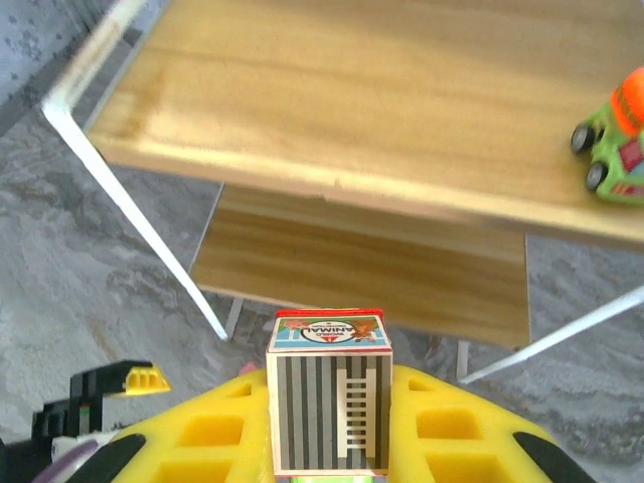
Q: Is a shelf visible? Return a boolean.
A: true
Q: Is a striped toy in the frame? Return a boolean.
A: true
